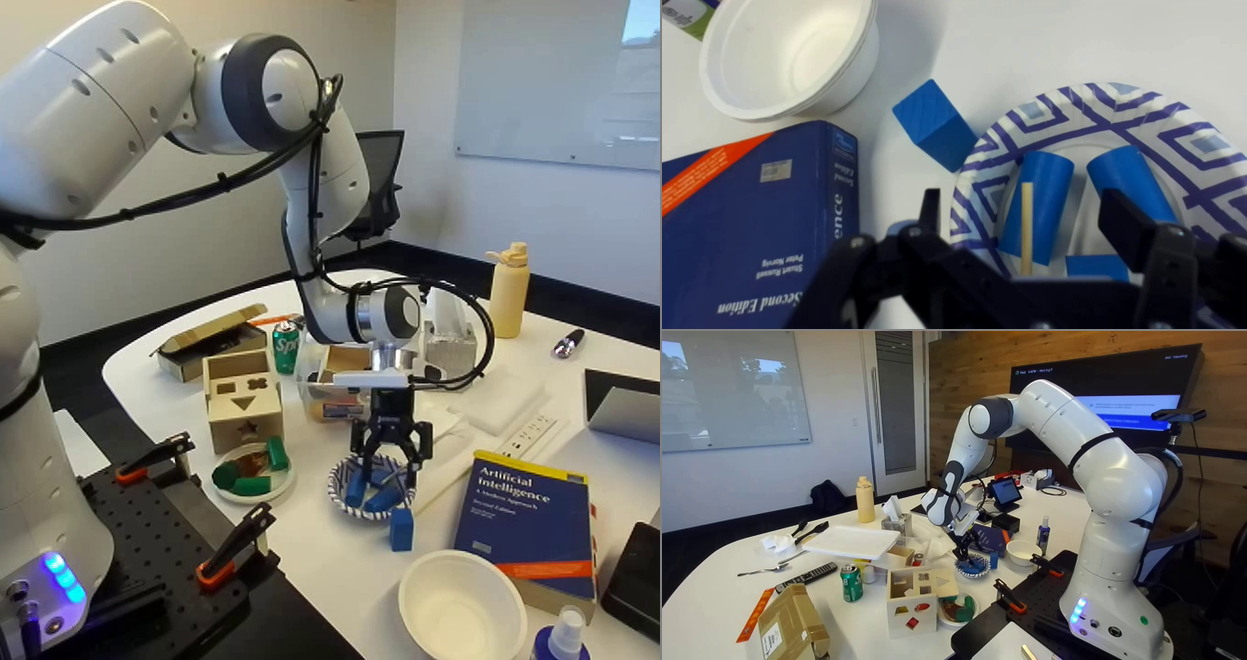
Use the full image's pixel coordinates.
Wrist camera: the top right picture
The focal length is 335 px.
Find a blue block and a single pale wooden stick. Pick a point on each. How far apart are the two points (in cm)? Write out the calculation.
Blue block: at (934, 119), depth ≈ 18.0 cm
Single pale wooden stick: at (1027, 228), depth ≈ 14.4 cm
Difference across the image ≈ 6.7 cm
Depth difference = 18.0 − 14.4 = 3.6 cm
Total distance = √(difference across the image² + depth difference²) = √(6.7² + 3.6²) = 7.6 cm
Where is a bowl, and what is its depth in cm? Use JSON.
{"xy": [1101, 98], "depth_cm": 17.1}
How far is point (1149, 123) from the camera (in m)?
0.17
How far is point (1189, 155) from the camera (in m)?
0.17
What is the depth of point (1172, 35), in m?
0.21
